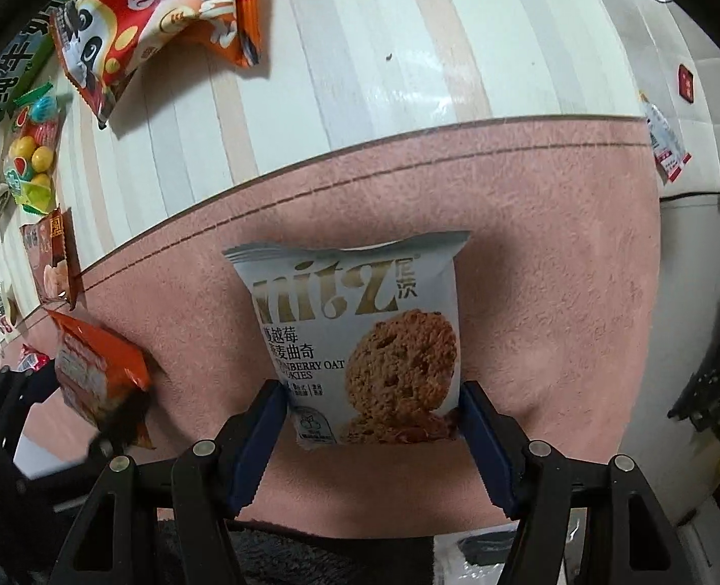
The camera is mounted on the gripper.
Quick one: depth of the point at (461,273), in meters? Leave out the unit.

0.102

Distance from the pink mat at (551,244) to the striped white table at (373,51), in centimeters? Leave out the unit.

8.7

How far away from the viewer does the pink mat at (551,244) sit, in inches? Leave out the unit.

3.7

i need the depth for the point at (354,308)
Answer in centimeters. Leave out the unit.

9.3

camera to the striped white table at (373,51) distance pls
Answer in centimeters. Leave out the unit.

7.5

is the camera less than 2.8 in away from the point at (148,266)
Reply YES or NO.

NO

